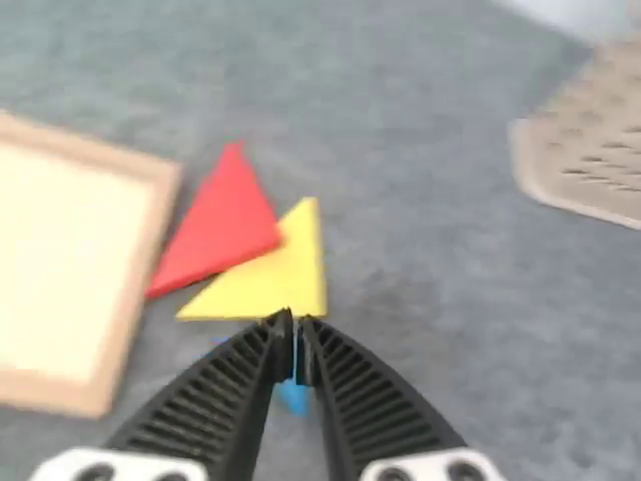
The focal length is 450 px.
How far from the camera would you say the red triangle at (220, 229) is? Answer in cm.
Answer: 22cm.
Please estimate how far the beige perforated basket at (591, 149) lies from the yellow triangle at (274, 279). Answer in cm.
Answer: 20cm.
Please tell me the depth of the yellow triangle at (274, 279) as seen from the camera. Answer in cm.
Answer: 22cm.
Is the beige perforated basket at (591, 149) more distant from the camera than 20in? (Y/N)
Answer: N.
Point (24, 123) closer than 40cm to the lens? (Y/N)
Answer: Y.
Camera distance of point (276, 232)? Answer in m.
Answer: 0.23m.
